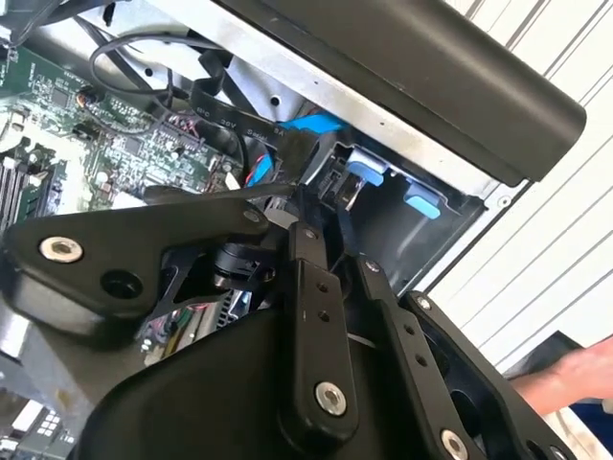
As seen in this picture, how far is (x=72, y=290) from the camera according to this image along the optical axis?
0.205ft

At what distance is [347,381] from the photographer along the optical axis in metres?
0.07

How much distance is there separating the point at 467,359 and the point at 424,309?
2.0cm

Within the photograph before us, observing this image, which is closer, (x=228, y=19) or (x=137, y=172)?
(x=228, y=19)

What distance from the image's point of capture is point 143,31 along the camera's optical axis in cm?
18.8

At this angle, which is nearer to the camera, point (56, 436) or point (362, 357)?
point (362, 357)

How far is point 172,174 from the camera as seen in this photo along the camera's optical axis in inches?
12.23

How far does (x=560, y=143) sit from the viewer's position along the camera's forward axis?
0.14 metres

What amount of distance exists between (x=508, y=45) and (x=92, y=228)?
0.980ft

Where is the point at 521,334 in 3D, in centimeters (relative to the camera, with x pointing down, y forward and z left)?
(11.8, 41.8, -24.1)

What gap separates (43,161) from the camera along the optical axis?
306mm

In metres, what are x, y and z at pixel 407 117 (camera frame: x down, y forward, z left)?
(-0.041, 0.139, -0.038)

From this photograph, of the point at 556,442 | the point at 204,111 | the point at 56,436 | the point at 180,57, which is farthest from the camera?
the point at 56,436

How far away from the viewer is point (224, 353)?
7.3 centimetres

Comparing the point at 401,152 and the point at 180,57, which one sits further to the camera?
the point at 180,57

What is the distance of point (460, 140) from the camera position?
142 mm

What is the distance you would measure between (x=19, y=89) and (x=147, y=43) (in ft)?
0.53

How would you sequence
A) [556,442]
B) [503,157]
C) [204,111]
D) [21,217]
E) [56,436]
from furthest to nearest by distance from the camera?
[56,436]
[21,217]
[503,157]
[204,111]
[556,442]

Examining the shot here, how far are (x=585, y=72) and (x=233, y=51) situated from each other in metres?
0.28

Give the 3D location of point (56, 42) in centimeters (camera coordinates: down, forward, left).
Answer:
(-13.5, 27.2, 18.1)

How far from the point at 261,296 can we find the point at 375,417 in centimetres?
4.9

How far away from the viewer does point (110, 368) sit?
65mm

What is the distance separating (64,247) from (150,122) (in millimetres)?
248
